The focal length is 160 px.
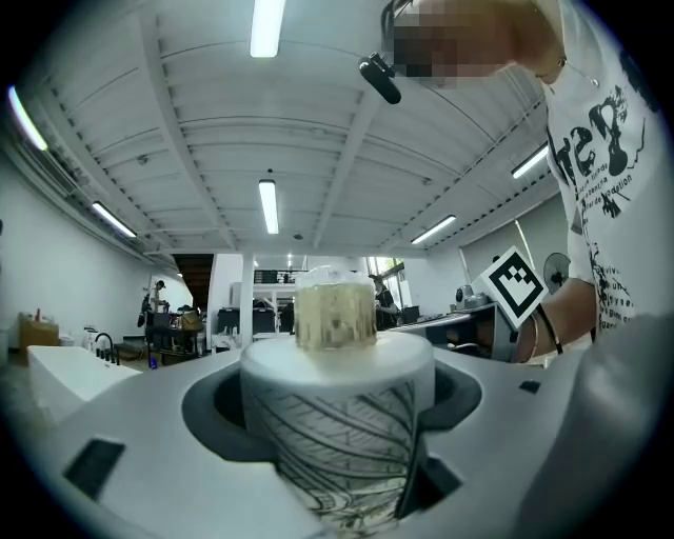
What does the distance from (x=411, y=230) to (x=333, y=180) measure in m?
2.532

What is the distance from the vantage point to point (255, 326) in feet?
11.462

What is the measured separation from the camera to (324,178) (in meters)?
2.206

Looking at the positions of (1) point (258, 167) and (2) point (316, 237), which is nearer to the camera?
(1) point (258, 167)

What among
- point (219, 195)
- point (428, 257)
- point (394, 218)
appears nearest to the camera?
point (219, 195)

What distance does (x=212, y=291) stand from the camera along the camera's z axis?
10.907 feet

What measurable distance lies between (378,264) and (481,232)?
16.381 feet

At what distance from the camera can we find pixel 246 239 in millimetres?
3727

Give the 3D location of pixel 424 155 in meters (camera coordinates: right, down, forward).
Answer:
(1.230, -1.576, 1.795)

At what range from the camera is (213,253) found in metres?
3.503

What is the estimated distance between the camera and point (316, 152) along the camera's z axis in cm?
175.7

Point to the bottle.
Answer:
[338, 421]

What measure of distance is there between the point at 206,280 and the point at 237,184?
3.604m

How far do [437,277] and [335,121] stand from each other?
5.544m

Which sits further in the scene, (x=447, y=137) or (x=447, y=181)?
(x=447, y=181)

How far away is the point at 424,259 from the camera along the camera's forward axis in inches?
221.48

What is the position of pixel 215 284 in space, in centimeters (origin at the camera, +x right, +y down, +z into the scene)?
(-311.4, 44.9, 347.8)

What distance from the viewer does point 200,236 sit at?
3202 millimetres
